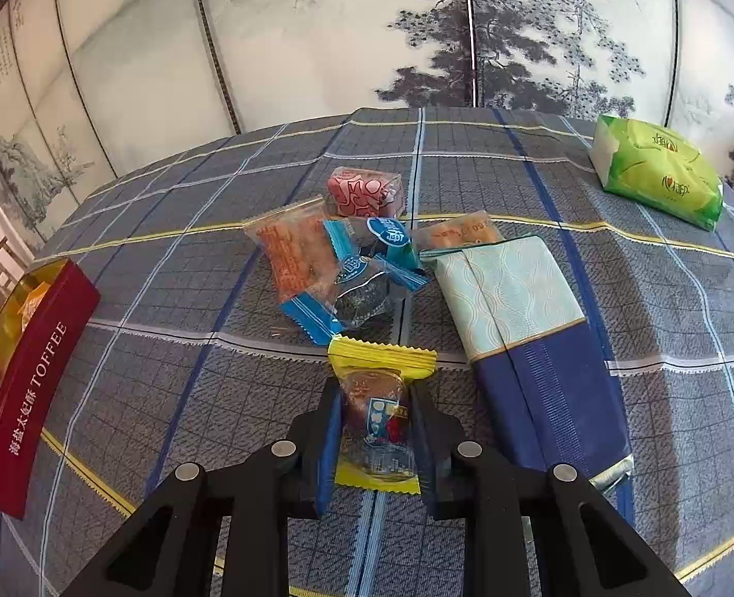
How far does the surface at column 421, row 561 lie from the point of view of this shot, in centimetres? 8.5 cm.
I'm wondering how far the surface at column 382, row 564 is from the surface at column 433, row 534. Give it in centimetres. 2.2 cm.
how far away is the surface at column 214, row 494 from the camera in this shot
Give it in centimetres. 6.1 cm.
At what distance from the camera does the surface at column 382, row 564 appear, in centimetres? 8.6 cm.
